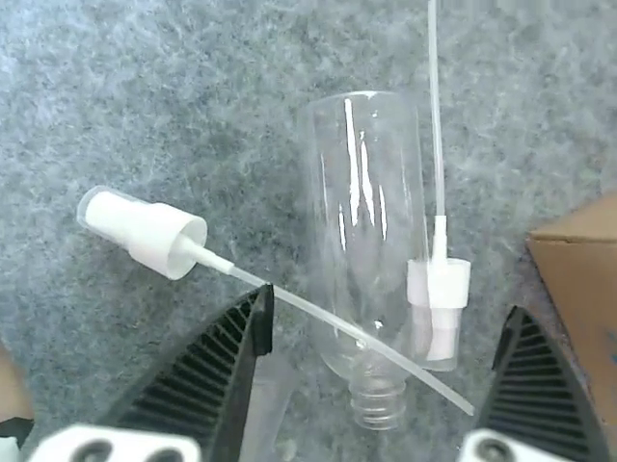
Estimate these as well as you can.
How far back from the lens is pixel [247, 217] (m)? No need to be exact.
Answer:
0.17m
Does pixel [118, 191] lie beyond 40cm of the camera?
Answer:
No
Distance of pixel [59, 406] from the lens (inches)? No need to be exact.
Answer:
6in
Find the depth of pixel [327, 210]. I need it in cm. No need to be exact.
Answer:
17cm
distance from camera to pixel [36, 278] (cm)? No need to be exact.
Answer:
16cm
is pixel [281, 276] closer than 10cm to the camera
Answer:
No
